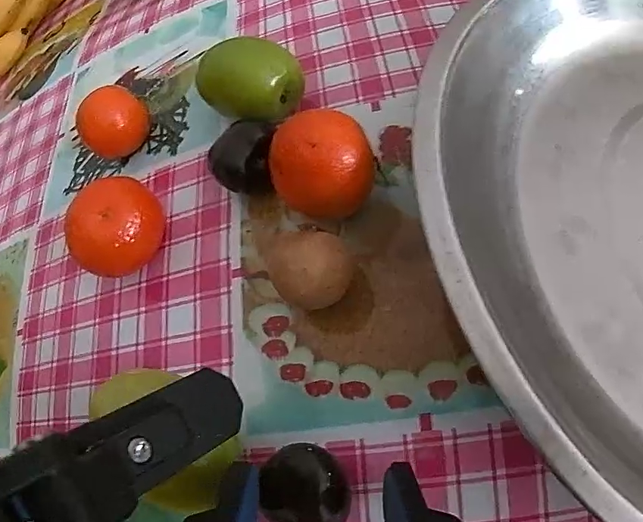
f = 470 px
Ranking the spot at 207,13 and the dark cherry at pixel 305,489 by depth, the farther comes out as the spot at 207,13.
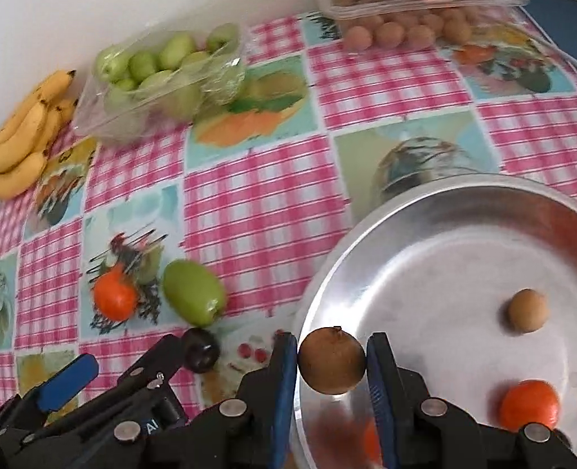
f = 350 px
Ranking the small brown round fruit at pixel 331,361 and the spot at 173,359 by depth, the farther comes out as the spot at 173,359.
